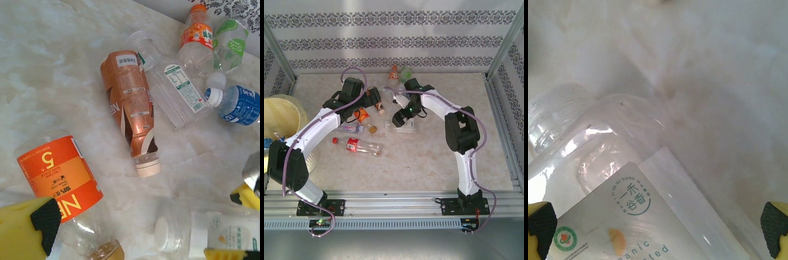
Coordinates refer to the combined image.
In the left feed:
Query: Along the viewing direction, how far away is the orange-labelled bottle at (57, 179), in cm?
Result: 20.3 centimeters.
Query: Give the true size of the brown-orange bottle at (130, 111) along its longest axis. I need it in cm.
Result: 16.2 centimeters.
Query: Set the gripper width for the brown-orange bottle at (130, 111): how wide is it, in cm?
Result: 5.2 centimeters.
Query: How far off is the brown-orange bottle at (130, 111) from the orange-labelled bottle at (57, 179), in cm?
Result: 11.2 centimeters.
